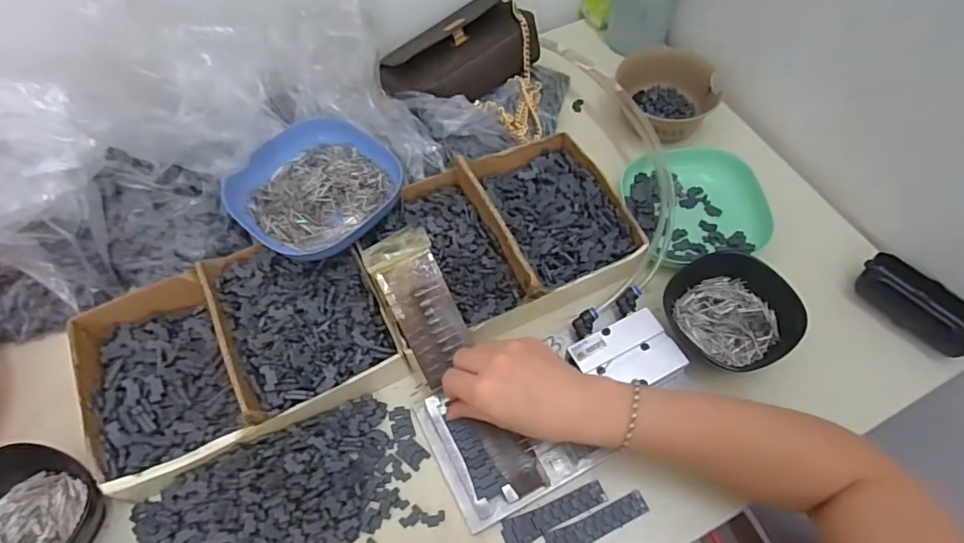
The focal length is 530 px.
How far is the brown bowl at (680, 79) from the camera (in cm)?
57.8
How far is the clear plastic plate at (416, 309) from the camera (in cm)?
42.9
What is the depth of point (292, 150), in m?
0.475
